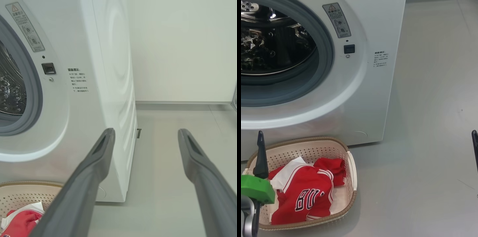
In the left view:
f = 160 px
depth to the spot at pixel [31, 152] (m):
0.443
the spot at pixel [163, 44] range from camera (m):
0.747
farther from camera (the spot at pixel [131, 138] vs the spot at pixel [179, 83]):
spot at pixel [179, 83]
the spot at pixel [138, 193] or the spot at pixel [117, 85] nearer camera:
spot at pixel [117, 85]
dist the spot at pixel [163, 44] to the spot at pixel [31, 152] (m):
0.688
